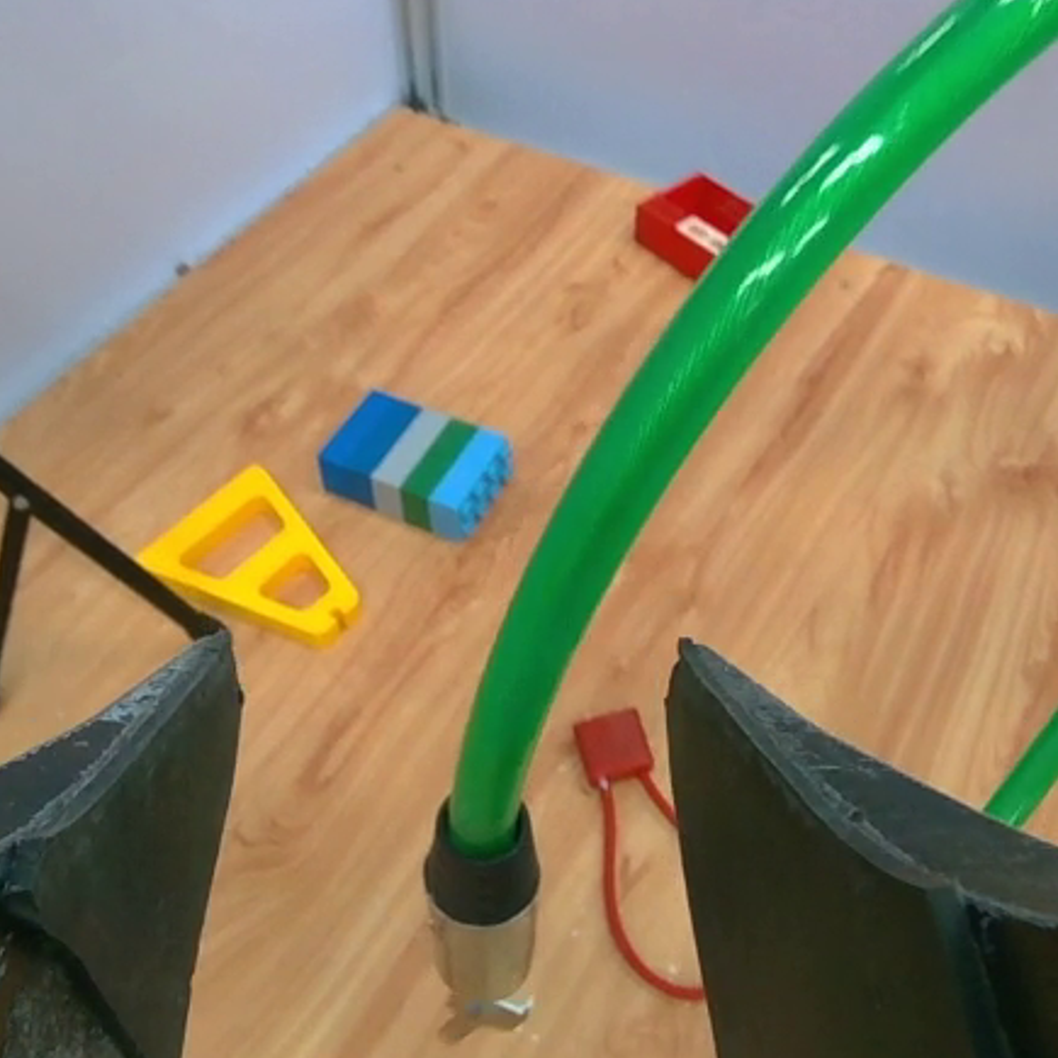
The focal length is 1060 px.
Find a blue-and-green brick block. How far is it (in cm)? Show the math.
Pixel: (417, 463)
Endpoints: (334, 432), (498, 495)
Span in pixels = sqrt((498 - 334)^2 + (495 - 432)^2) = 176 px
Actual span: about 10.6 cm
Distance = focal length * actual span / span in pixels = 1060 * 10.6 / 176 = 63.8 cm
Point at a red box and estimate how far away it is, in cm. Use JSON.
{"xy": [691, 217], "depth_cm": 77.1}
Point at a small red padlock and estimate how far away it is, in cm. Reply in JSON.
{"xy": [609, 745], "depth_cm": 51.3}
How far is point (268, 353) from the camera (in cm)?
73.4
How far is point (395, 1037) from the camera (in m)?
0.452
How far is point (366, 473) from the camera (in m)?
0.618
